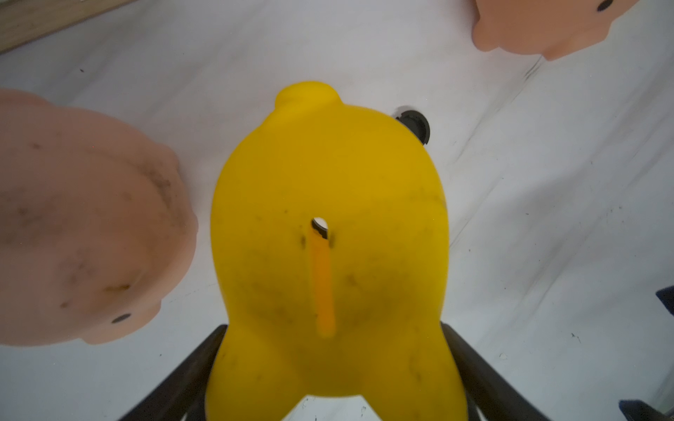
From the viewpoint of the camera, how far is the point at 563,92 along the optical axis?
0.789 ft

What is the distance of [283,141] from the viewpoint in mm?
70

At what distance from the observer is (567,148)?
24.7 centimetres

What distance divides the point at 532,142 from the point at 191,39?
0.32 meters

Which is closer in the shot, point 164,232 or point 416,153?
point 416,153

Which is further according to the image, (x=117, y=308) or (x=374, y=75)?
(x=374, y=75)

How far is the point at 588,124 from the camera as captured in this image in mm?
249

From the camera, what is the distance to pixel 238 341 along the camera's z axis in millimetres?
66

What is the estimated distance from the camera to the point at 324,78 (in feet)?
0.65

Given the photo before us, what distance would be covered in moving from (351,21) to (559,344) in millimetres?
384

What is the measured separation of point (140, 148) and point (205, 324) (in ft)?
0.47

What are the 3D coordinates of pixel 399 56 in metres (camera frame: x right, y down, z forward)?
(0.057, -0.122, 0.207)

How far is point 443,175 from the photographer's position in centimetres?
22.5

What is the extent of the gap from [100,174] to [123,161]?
0.01 m

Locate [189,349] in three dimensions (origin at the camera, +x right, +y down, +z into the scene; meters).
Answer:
(-0.121, 0.114, 0.197)

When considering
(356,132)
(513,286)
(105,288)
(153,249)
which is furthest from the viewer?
(513,286)

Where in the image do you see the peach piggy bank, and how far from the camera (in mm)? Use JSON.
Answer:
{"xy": [83, 219], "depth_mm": 96}

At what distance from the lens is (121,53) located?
172mm
